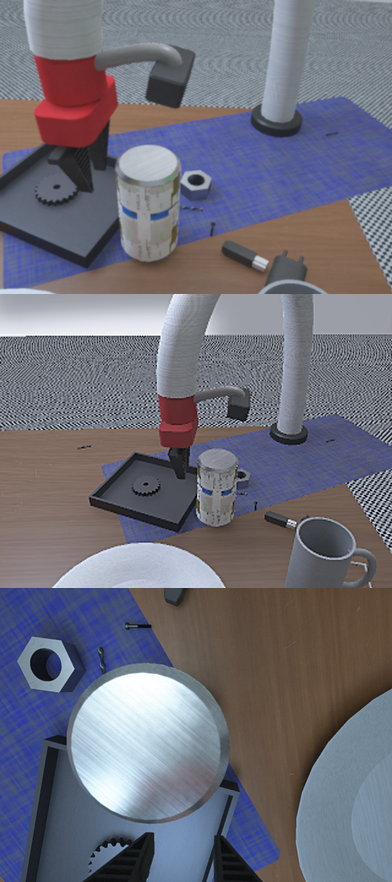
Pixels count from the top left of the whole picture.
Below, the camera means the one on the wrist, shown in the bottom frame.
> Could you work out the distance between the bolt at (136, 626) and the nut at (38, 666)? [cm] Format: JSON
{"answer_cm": 8.5}
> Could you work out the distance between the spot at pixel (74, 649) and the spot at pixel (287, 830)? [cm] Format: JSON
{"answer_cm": 24.0}
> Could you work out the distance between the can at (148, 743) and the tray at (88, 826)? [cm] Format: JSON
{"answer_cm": 17.9}
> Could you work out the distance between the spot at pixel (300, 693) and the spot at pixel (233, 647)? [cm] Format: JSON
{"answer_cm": 6.7}
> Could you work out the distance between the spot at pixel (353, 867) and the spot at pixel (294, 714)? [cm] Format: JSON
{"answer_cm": 14.7}
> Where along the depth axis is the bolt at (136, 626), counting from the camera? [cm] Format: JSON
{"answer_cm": 20.4}
